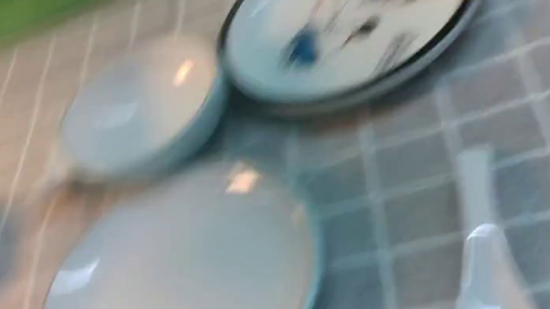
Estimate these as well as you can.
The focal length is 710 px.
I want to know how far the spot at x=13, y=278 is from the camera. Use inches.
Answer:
roughly 17.5 in
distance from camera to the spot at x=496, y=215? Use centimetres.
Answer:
roughly 33.5 cm
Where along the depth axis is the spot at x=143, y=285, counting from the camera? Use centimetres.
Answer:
roughly 39.0 cm
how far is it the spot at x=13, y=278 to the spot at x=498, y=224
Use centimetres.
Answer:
roughly 29.3 cm
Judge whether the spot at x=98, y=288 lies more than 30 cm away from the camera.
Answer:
yes
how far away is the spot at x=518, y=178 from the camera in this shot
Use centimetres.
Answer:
roughly 34.2 cm
